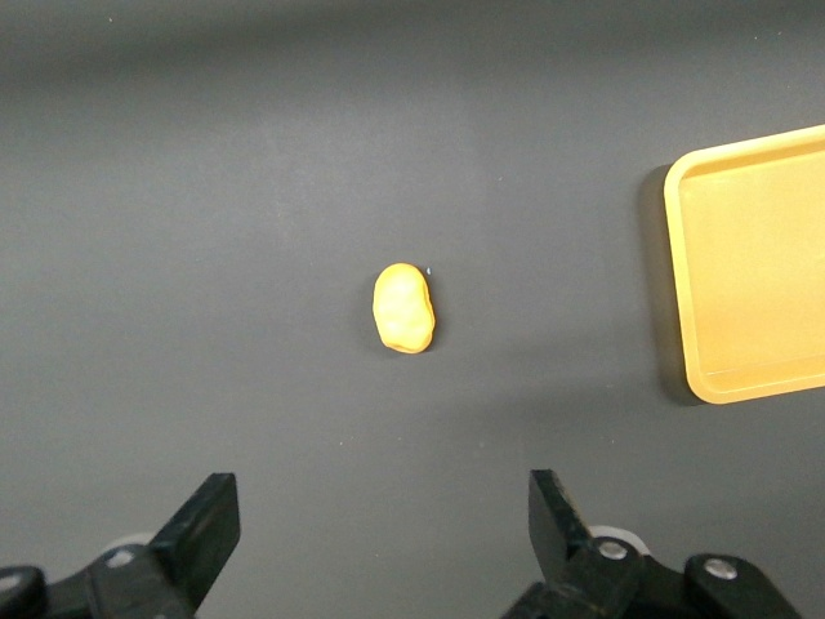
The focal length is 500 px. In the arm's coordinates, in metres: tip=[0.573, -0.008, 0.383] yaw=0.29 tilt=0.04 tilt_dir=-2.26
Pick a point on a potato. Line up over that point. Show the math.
Potato: at (404, 307)
Where the gripper would land: (418, 339)
Gap right in the image ≈ -0.013 m
Gap up in the image ≈ 0.033 m
Image right, in the arm's axes = (cos(yaw), sin(yaw)) = (cos(0.29), sin(0.29)) = (0.958, 0.286)
Image up, in the arm's axes = (-sin(yaw), cos(yaw)) = (-0.286, 0.958)
Move = gap right × image right + gap up × image up = -0.013 × (0.958, 0.286) + 0.033 × (-0.286, 0.958) = (-0.022, 0.028) m
Target = tip + move = (0.573, -0.008) + (-0.022, 0.028) = (0.551, 0.020) m
Distance to move = √((-0.022)² + 0.028²) = 0.036 m
Lined up before moving (within 0.02 m)? 0.036 ≥ 0.02, so no
